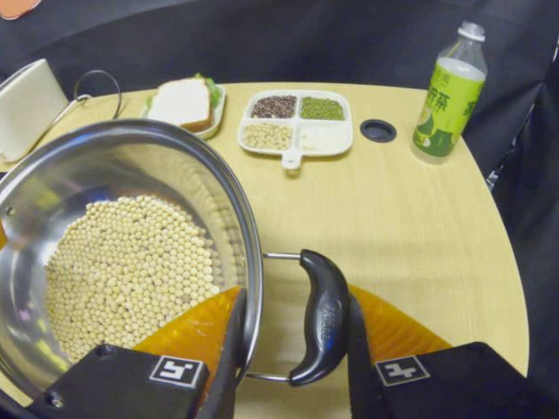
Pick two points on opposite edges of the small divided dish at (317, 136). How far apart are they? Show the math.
True span ≈ 16.7 cm
Edge pixels: (238, 129), (352, 129)
Span in the image = 352 - 238 = 114 px
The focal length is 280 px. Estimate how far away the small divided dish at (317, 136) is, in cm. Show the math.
Distance = focal length · true span / span in the image = 280 · 16.7 / 114 = 41.0 cm
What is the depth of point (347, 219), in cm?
30.7
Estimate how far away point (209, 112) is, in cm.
40.4
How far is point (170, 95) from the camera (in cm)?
42.6
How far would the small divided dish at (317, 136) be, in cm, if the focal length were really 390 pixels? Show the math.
Distance = focal length · true span / span in the image = 390 · 16.7 / 114 = 57.1 cm
